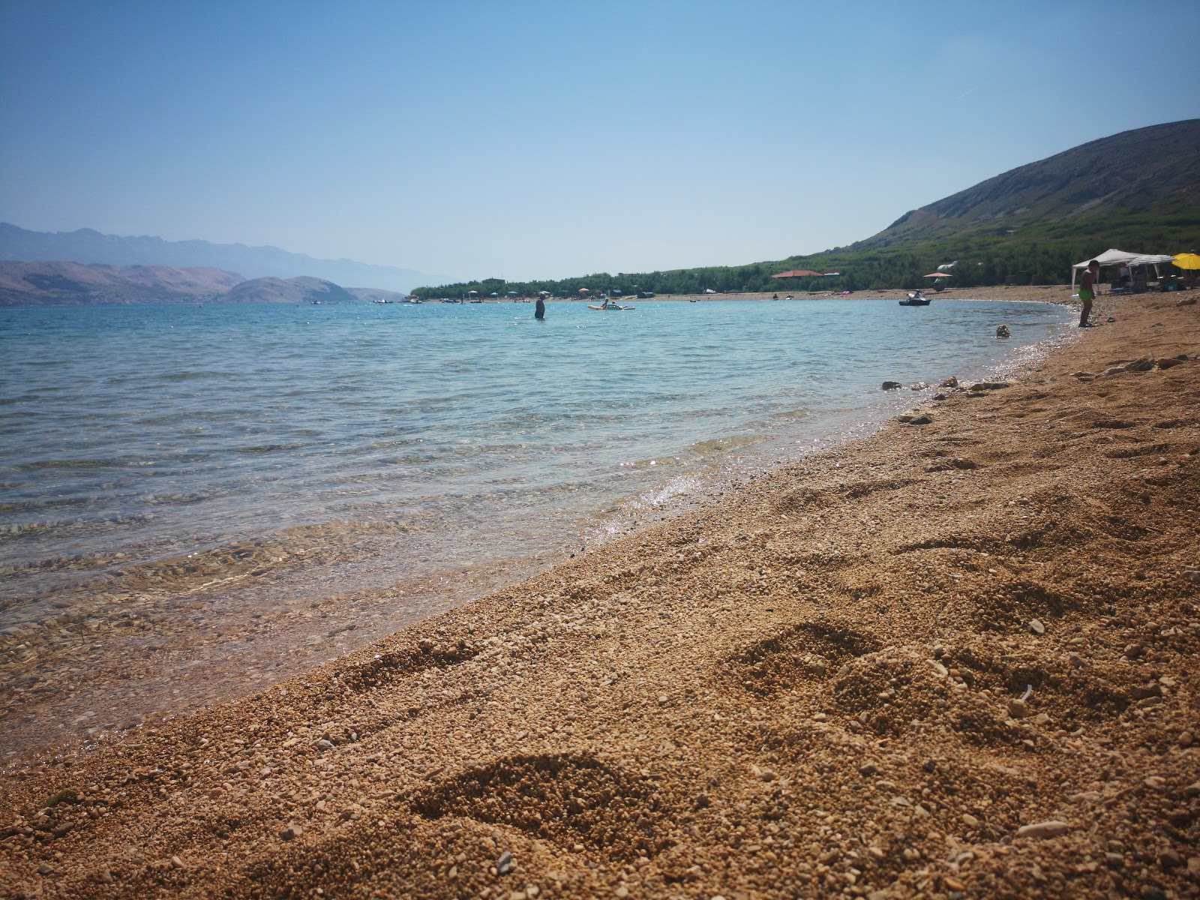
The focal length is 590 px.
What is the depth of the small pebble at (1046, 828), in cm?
207.0
